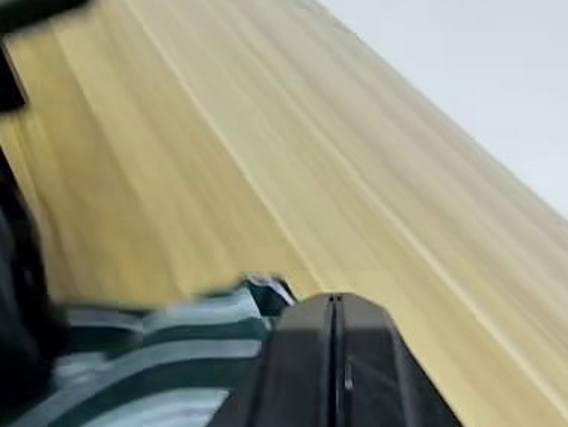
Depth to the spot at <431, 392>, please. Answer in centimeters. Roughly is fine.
about 6 centimeters
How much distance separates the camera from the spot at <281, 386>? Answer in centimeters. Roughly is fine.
about 6 centimeters
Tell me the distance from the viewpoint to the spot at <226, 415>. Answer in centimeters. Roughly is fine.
about 6 centimeters
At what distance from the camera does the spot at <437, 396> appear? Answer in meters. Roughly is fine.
about 0.06 meters
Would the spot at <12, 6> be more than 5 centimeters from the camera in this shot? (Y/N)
Y
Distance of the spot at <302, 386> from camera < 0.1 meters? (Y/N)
Y
